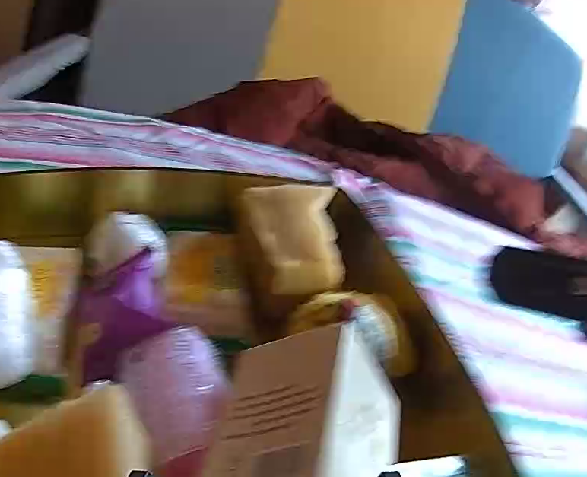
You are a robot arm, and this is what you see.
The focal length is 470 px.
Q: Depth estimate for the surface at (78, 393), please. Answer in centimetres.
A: 19.2 cm
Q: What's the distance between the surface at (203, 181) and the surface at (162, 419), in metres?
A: 0.182 m
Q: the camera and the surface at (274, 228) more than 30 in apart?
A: no
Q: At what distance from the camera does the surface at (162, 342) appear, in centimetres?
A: 19.8 cm
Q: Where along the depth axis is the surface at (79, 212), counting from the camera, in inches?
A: 11.4 in
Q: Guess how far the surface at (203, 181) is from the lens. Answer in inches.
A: 12.3 in
